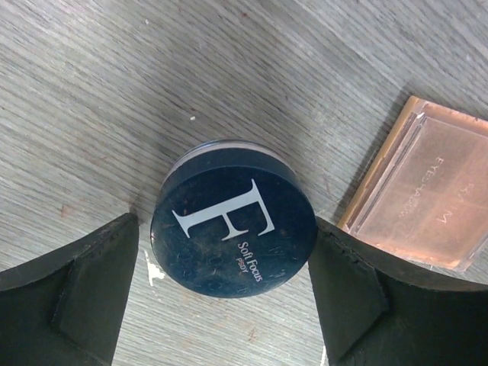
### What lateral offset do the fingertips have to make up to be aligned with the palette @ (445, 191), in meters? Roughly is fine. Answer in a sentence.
The lateral offset of the palette @ (445, 191) from the gripper fingertips is 0.10 meters right.

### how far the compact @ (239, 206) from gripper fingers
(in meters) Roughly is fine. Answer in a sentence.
The Euclidean distance from the gripper fingertips to the compact @ (239, 206) is 0.03 meters.

